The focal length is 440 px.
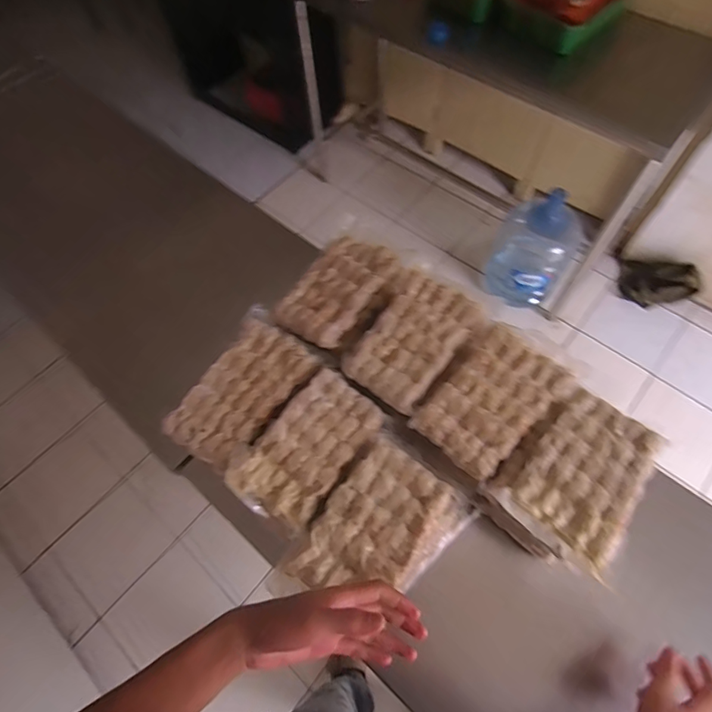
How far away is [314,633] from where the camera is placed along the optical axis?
0.391 meters

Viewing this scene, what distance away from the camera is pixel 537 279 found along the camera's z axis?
62.69 inches

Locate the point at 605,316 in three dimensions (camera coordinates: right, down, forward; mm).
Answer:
(980, -156, 1727)

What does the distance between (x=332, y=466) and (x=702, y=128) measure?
5.033 feet

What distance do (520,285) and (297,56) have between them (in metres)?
1.310

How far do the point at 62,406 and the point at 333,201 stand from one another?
1.470 m

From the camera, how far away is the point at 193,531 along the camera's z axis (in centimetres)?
144.8

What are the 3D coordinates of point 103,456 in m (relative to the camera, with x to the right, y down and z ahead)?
(-0.915, 0.367, 1.620)

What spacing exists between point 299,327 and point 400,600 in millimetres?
392

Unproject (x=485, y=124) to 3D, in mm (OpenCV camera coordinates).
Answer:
(599, -1068, 2031)

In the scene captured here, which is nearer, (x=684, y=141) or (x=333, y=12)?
(x=684, y=141)

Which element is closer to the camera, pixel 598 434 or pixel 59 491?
pixel 598 434

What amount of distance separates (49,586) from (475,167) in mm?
2370

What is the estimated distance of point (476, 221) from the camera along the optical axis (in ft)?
6.517

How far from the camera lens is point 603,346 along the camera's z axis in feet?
5.483

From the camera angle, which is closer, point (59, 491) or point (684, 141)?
point (684, 141)

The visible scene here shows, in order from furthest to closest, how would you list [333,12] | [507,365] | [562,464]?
1. [333,12]
2. [507,365]
3. [562,464]

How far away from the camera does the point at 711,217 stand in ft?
4.882

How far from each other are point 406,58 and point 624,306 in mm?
1451

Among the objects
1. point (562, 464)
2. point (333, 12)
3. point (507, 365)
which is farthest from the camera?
point (333, 12)

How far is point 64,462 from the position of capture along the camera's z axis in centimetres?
159.1

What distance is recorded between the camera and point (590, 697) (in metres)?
0.639

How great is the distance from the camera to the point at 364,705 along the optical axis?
113.5cm
